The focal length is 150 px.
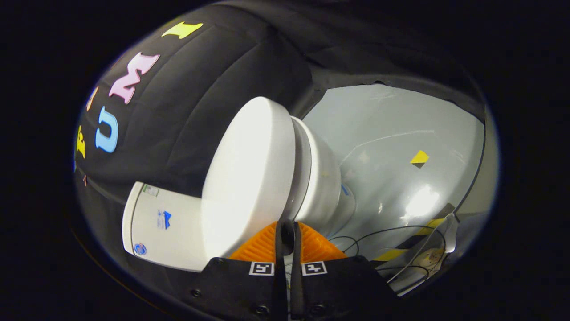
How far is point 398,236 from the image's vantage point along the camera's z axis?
269mm

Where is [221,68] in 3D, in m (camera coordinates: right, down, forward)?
(-0.339, -0.567, 0.515)

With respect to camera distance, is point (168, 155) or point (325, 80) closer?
point (168, 155)

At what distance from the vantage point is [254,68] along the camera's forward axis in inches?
23.31

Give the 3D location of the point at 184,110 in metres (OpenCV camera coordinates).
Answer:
(-0.545, -0.335, 0.563)

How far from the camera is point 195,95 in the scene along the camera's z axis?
1.784ft

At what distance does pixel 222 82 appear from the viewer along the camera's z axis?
56.9 cm

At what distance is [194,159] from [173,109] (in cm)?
37.4

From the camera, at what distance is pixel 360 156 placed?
0.481 metres

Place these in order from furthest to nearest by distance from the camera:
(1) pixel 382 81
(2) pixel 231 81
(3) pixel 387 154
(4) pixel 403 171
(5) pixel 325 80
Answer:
(5) pixel 325 80 → (2) pixel 231 81 → (1) pixel 382 81 → (3) pixel 387 154 → (4) pixel 403 171

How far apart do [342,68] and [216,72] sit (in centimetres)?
66.7

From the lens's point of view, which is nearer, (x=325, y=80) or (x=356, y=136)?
(x=356, y=136)

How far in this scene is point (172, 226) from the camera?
31.5 centimetres

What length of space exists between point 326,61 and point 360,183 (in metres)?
0.753

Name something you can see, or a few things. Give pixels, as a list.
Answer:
- toilet lid (250, 174)
- bowl (318, 183)

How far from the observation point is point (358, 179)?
456 millimetres

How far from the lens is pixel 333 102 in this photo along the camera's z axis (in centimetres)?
68.9

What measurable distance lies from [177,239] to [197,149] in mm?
610
